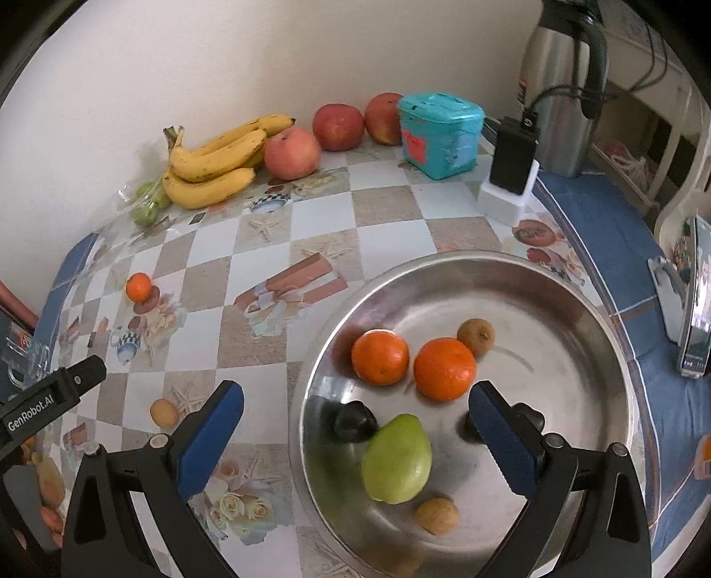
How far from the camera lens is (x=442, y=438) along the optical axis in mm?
158

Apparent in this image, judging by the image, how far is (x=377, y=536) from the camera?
121 millimetres

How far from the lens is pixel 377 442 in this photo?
0.137 m

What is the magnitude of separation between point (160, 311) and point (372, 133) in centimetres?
35.8

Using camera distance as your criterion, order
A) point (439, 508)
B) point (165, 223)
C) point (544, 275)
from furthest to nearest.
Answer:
point (165, 223)
point (544, 275)
point (439, 508)

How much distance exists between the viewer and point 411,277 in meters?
0.187

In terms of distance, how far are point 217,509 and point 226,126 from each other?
0.518 m

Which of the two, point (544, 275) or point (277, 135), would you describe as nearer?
point (544, 275)

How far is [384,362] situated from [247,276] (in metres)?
0.164

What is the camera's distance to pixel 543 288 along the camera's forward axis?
0.171 meters

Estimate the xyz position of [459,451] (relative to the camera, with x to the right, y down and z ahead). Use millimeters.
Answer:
(69, 96, 151)

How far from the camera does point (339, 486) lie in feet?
0.463

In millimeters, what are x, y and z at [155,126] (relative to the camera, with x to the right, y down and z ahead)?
(-360, -326, 313)

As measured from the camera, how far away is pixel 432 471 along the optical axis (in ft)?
0.484

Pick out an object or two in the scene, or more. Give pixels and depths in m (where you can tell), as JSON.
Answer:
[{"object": "steel bowl", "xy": [578, 320], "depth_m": 0.154}, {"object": "phone", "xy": [693, 303]}, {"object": "steel kettle", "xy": [552, 61]}, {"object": "green pear", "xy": [397, 460], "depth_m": 0.126}, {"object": "teal box", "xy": [440, 134], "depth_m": 0.229}]

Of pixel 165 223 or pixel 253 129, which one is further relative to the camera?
pixel 165 223

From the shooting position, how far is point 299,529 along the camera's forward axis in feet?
0.448

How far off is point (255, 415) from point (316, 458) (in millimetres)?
67
